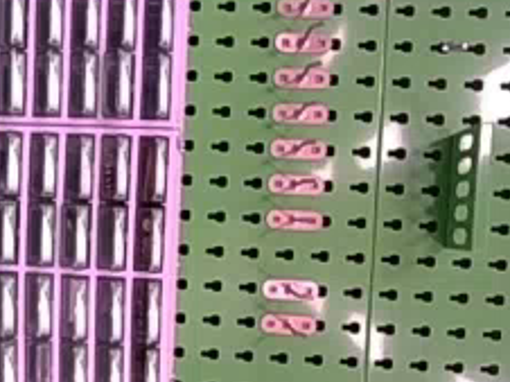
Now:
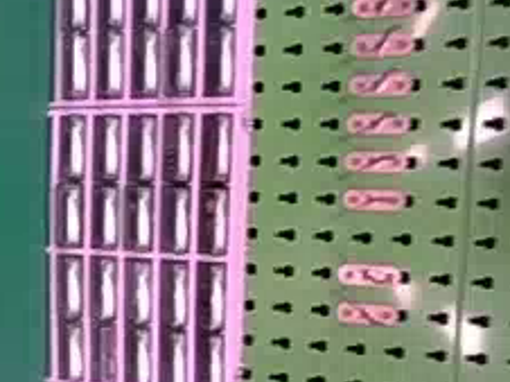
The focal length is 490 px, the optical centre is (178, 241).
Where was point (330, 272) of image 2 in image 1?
[256, 286]
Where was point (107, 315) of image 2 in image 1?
[42, 332]
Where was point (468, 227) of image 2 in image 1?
[375, 245]
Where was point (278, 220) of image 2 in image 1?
[208, 237]
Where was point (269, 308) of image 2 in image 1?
[199, 321]
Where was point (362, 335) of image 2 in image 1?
[284, 345]
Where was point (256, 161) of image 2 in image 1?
[187, 181]
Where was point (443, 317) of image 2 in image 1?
[355, 326]
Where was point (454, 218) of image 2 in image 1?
[364, 237]
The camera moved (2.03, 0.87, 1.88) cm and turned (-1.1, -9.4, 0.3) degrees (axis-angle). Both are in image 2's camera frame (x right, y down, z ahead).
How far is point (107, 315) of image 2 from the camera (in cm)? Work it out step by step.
Match in image 1: (42, 332)
Lens distortion: small
With the camera's turn undone = (42, 332) rotated by (1.1, 9.4, -0.3) degrees = (126, 320)
Parallax in x = 126 - 107 = 19 px
Pixels from centre = 126 - 178 = -52 px
Depth = (focal length × move right - pixels from centre × move ahead) / parallax = (490 × 2.03 - (-52) × 1.88) / 19 = (994.7 - (-97.76)) / 19 = 1092.46 / 19 = 57.5 cm
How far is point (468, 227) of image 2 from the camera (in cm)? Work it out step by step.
Match in image 1: (375, 245)
Lens distortion: small
With the camera's turn undone = (375, 245) rotated by (1.1, 9.4, -0.3) degrees = (476, 234)
Parallax in x = 476 - 468 = 8 px, too small to triangulate
Depth by eye ≈ 61.5 cm
